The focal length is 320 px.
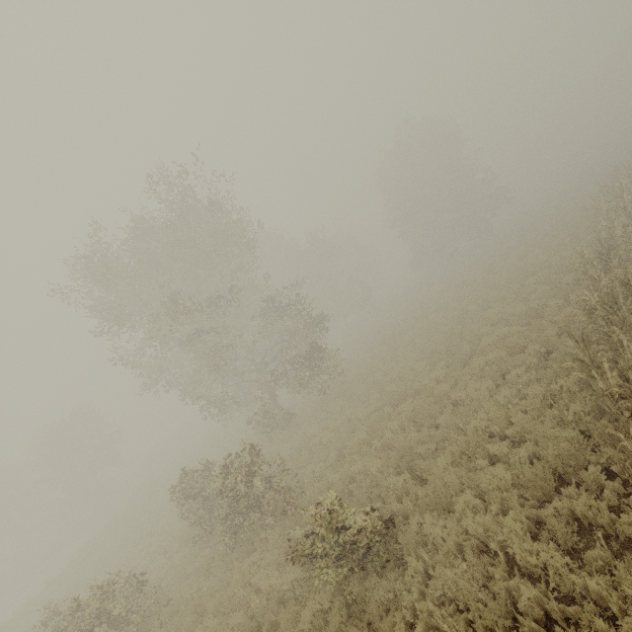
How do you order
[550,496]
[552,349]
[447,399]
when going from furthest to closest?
1. [447,399]
2. [552,349]
3. [550,496]

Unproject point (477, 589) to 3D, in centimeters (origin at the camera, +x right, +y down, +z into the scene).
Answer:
(277, 468, 542)

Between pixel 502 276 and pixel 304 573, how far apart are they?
20.2m

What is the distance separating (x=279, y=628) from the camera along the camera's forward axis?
7.52m

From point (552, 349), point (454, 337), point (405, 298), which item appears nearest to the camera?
point (552, 349)

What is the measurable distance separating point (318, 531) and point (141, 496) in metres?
28.8

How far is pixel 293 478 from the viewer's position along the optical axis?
12422mm

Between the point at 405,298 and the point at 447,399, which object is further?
the point at 405,298

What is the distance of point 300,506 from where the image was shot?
37.1 ft

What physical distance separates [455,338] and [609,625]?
42.6ft

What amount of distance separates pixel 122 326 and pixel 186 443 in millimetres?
26760

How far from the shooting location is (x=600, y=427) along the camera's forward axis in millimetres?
6453

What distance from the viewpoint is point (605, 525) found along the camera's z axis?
521 cm

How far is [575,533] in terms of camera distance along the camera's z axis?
17.2 feet

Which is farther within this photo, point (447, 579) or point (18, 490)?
point (18, 490)

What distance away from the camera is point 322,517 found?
292 inches

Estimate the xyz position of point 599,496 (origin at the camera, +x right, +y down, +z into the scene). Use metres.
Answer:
(5.24, 3.32, 5.83)

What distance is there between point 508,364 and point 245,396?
21.6 meters

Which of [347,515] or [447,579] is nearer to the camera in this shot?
[447,579]
